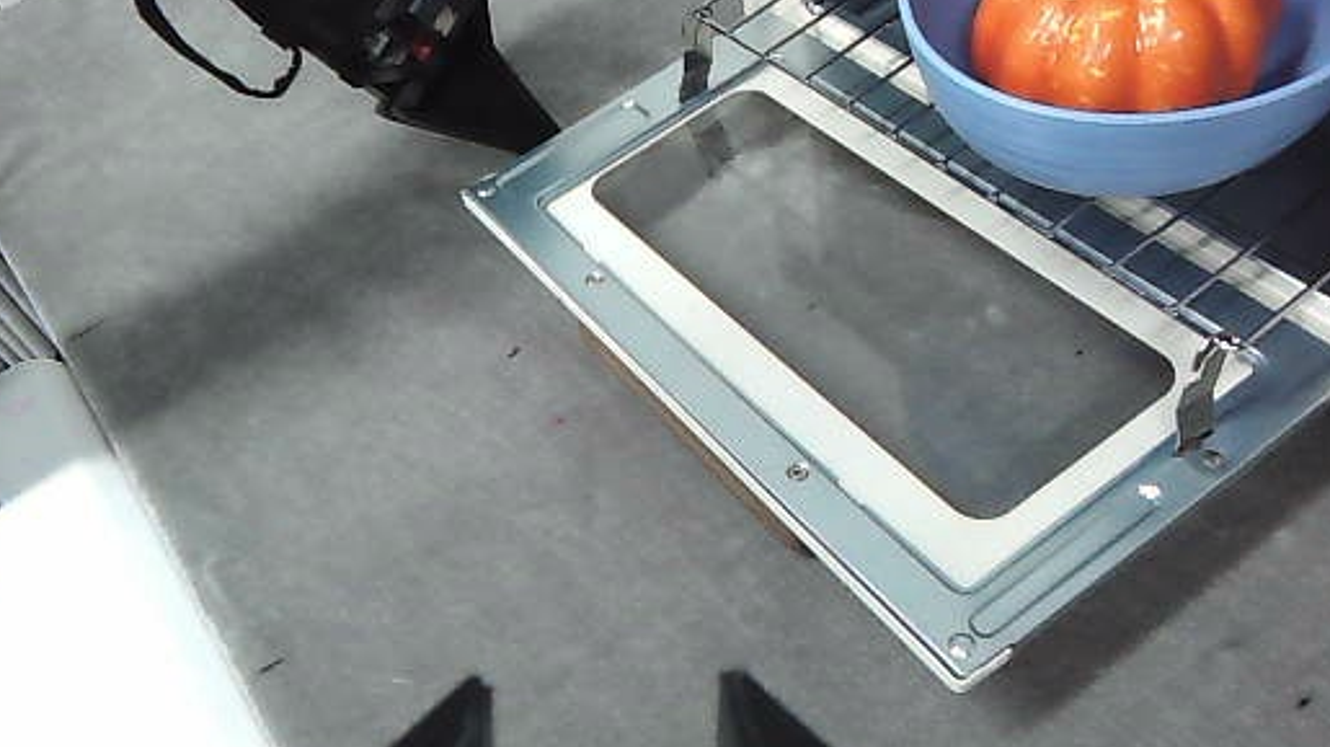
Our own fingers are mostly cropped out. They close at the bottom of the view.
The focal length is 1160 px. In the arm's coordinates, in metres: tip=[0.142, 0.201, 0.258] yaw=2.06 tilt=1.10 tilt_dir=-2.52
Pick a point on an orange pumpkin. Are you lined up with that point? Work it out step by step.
Orange pumpkin: at (1124, 1)
Going straight down, the gripper lands: below the picture
Offset right in the picture ≈ 0.126 m
Offset up in the picture ≈ 0.243 m
Picture right, in the arm's axes = (cos(yaw), sin(yaw)) = (cos(2.06), sin(2.06)) = (-0.470, 0.883)
Picture up, in the arm's axes = (-sin(yaw), cos(yaw)) = (-0.883, -0.470)
Move = offset right × picture right + offset up × picture up = 0.126 × (-0.470, 0.883) + 0.243 × (-0.883, -0.470) = (-0.274, -0.003) m
Target = tip + move = (0.142, 0.201) + (-0.274, -0.003) = (-0.132, 0.198) m
Length of the move = √((-0.274)² + (-0.003)²) = 0.274 m
Lined up (within 0.02 m)? 0.274 ≥ 0.02, so no
